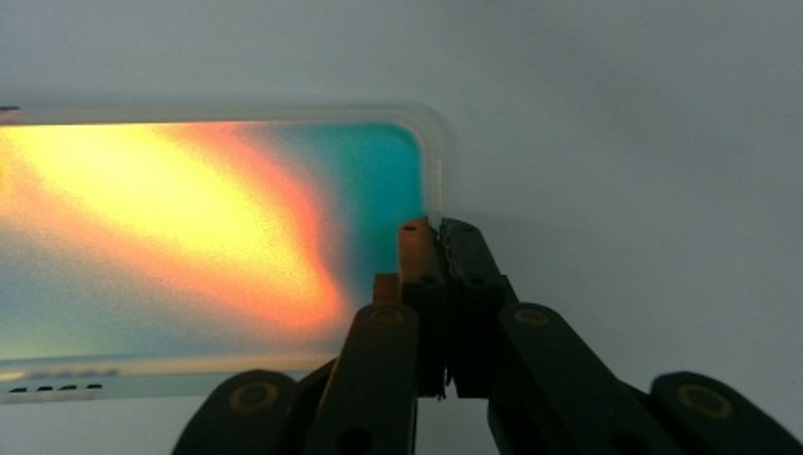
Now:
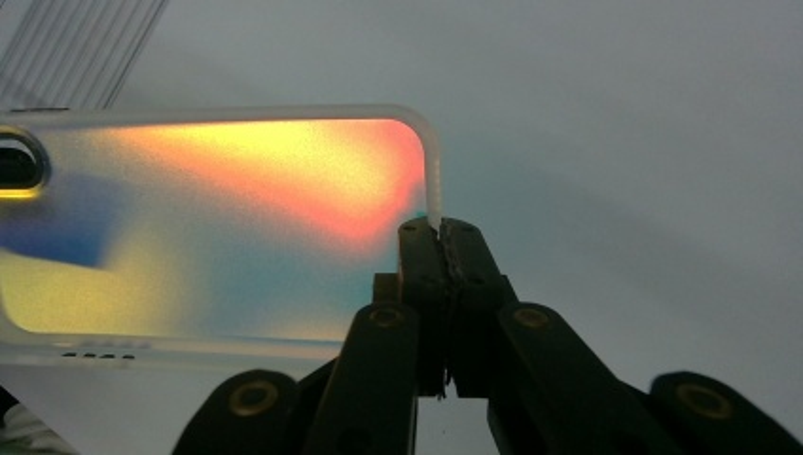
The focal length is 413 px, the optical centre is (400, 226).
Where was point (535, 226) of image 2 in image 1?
[445, 123]
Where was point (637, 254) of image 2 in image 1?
[626, 171]
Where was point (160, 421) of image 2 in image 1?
out of view
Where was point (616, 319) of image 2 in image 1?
[583, 285]
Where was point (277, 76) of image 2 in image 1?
out of view
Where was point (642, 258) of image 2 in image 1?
[635, 177]
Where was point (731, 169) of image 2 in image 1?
out of view
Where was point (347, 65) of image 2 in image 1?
out of view
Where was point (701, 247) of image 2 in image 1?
[733, 152]
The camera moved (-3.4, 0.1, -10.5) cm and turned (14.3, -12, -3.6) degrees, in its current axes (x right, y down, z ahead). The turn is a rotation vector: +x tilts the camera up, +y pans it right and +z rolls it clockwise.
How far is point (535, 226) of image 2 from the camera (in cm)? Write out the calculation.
Match in image 1: (445, 123)
Lens distortion: small
With the camera's turn undone = (445, 123) rotated by (-14.3, 12, 3.6) degrees = (537, 232)
Disparity in y = 232 - 226 = 6 px, too small to triangulate
Estimated depth ~ 20.6 cm
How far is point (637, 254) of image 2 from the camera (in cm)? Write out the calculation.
Match in image 1: (626, 171)
Lens distortion: small
With the camera's turn undone = (626, 171) rotated by (-14.3, 12, 3.6) degrees = (756, 294)
Disparity in x = 756 - 637 = 119 px
Pixels from centre = 756 - 400 = 356 px
Depth = (focal length * move right - pixels from centre * move ahead) / disparity = (413 * (-3.4) - 356 * (-10.5)) / 119 = (-1404.2 - (-3738)) / 119 = 2333.8 / 119 = 19.6 cm
